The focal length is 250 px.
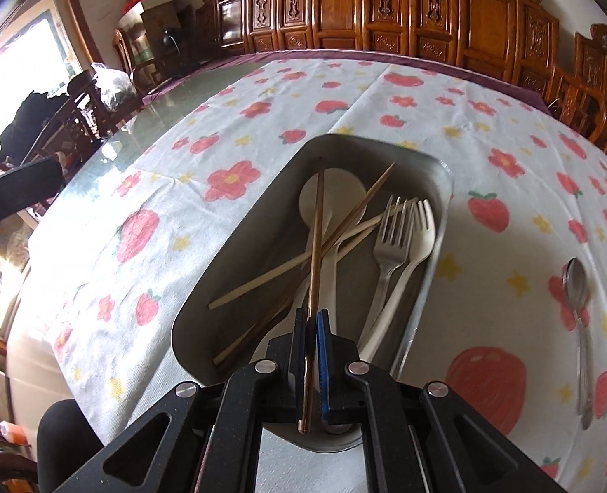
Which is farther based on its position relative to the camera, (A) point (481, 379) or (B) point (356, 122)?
(B) point (356, 122)

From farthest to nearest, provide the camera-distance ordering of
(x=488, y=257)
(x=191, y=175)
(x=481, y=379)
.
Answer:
(x=191, y=175) → (x=488, y=257) → (x=481, y=379)

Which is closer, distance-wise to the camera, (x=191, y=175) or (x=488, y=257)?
(x=488, y=257)

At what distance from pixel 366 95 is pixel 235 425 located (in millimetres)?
437

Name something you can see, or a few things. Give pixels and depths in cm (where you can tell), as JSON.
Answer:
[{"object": "white fork", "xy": [419, 241], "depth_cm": 18.0}, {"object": "metal tray", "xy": [431, 264]}, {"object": "metal spoon", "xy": [578, 303]}, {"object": "brown chopstick", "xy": [317, 233], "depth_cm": 15.8}, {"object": "metal fork", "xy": [389, 241], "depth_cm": 19.2}, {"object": "white spoon", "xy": [333, 191], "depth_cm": 20.2}]

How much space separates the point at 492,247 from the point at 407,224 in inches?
3.39

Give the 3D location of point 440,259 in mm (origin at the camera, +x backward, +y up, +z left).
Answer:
(-182, -9, -109)

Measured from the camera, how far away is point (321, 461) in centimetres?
11.7

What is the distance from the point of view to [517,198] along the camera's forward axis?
0.200 m

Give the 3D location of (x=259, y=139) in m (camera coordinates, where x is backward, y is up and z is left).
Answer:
(-0.319, 0.145, 0.060)

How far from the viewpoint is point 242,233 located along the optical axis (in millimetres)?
165

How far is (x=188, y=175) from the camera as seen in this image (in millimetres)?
303

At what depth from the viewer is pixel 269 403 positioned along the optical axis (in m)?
0.064

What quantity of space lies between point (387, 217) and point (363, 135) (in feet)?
0.481

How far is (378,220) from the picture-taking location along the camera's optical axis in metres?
0.196

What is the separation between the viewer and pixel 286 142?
303mm

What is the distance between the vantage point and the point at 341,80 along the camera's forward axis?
0.410 metres

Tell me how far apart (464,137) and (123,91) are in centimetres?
187.6
